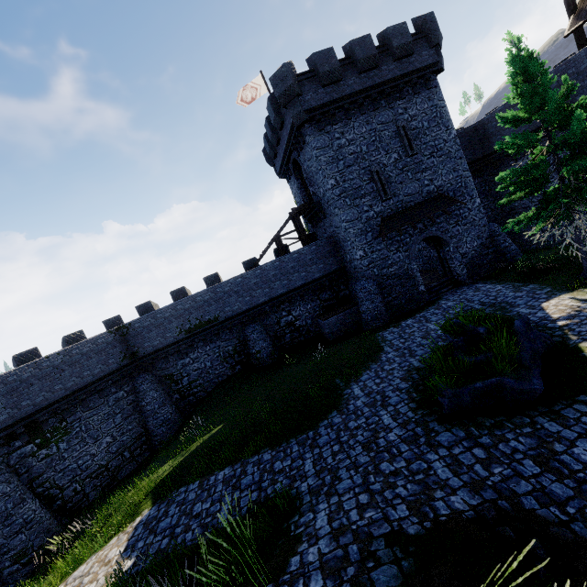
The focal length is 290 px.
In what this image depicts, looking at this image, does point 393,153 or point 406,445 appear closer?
point 406,445

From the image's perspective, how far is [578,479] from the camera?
215 inches

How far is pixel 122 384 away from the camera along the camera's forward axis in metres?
20.0

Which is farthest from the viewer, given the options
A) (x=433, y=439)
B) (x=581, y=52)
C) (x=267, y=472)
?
(x=581, y=52)

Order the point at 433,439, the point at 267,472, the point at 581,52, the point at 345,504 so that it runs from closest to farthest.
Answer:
the point at 345,504 → the point at 433,439 → the point at 267,472 → the point at 581,52

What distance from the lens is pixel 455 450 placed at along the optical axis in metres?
6.84

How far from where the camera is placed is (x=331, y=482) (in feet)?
24.3

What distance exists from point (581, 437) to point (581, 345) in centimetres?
433

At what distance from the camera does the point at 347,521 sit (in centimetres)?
564

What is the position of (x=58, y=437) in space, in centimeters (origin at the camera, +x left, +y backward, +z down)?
(1356, -1692, 833)

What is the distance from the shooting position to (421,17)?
18.7 m

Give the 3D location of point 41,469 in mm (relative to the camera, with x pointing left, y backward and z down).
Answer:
(13819, -16109, 9640)

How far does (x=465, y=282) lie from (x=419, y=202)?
6.41 meters

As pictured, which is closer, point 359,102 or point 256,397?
point 256,397

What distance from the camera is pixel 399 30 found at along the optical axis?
18078 mm

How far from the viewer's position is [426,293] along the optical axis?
20.0 m

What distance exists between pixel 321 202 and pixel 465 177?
1000 centimetres

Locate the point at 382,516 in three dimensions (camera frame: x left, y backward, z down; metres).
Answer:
(-1.66, -5.51, 4.19)

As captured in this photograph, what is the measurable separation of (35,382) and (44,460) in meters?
4.32

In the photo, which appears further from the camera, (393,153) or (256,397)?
(393,153)

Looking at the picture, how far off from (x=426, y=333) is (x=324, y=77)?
16023 millimetres

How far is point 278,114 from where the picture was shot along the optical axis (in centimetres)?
1998

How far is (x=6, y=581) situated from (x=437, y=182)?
104 feet
